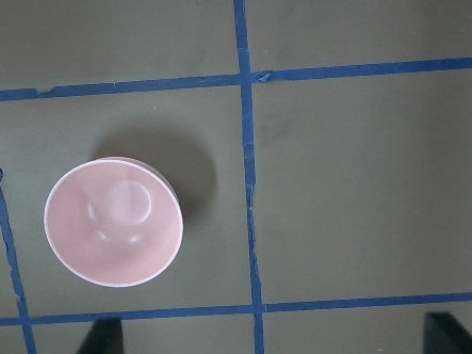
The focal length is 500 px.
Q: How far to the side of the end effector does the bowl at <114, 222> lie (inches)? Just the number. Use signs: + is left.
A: +5.1
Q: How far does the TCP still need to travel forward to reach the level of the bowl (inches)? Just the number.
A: 12.4
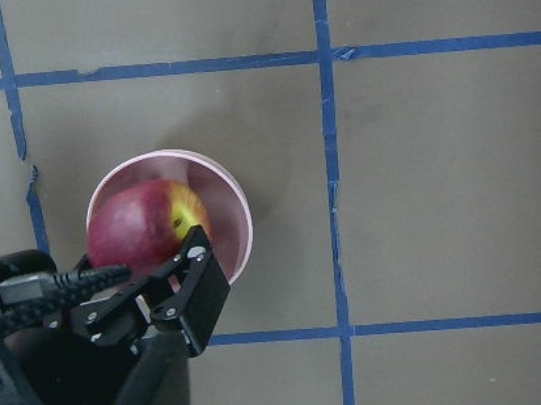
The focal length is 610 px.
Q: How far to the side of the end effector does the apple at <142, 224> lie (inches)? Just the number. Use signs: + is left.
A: +5.1
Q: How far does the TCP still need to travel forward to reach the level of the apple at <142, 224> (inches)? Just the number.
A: 8.9
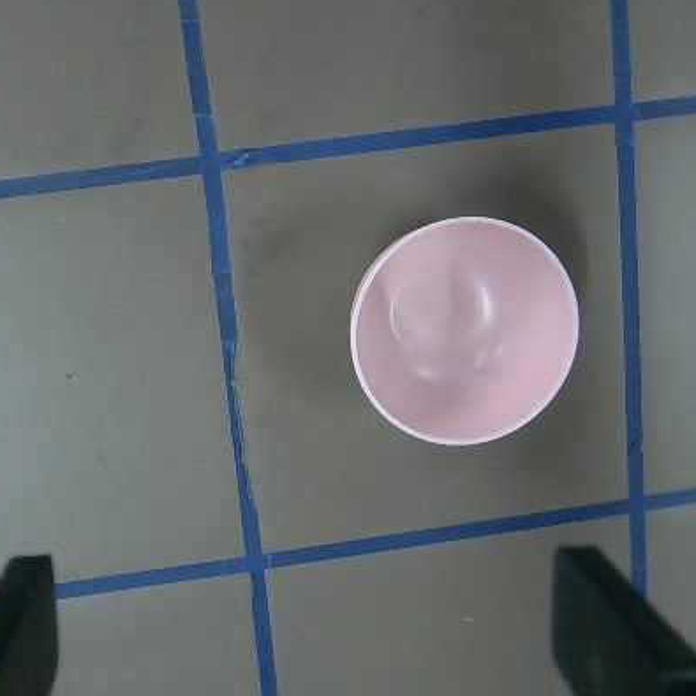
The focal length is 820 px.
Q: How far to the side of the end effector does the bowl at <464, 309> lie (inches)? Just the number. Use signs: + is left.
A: -4.5
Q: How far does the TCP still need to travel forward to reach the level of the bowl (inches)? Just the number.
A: 12.3
